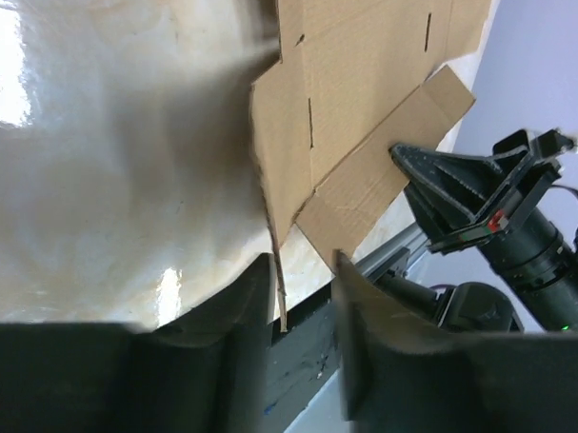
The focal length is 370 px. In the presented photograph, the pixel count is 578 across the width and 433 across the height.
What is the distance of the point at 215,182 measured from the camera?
16.0 centimetres

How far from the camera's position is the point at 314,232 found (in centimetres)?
22.9

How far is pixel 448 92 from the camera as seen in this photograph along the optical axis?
1.094 ft

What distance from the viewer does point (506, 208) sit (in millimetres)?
264

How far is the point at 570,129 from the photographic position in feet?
1.774

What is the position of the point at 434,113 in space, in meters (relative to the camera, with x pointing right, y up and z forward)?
(0.125, 0.088, 0.314)

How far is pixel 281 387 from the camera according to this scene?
296 mm

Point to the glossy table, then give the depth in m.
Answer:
(113, 174), 0.120 m

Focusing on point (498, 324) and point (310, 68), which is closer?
point (310, 68)

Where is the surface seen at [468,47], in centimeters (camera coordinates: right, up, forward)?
(22.2, 21.0, 44.9)

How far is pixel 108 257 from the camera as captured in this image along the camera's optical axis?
12.9 centimetres

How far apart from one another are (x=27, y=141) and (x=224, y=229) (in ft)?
0.301

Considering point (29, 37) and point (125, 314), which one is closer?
point (29, 37)

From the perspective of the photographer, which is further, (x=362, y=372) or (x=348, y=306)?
(x=348, y=306)

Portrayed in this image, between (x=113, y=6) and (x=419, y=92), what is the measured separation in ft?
0.890

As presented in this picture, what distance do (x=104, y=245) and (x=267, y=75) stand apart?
0.092 metres

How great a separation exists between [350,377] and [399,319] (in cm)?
1.7

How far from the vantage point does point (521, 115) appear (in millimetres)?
572
